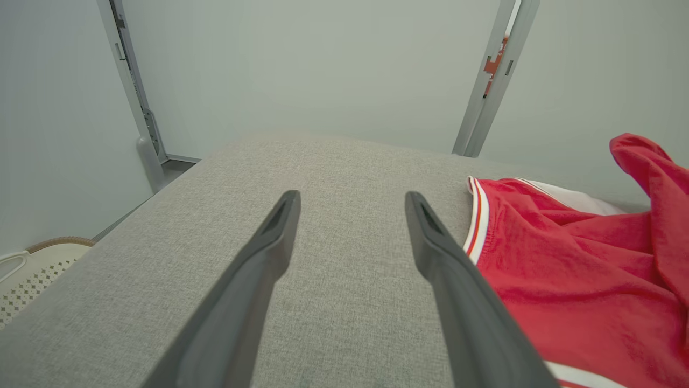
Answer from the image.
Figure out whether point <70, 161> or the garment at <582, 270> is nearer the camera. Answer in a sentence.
Of the garment at <582, 270> and point <70, 161>, the lower depth value goes to the garment at <582, 270>.
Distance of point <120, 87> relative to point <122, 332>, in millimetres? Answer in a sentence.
A straight line from point <122, 332> to point <120, 87> would be 627 mm long.
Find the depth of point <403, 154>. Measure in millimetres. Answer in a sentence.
Point <403, 154> is at a depth of 434 mm.
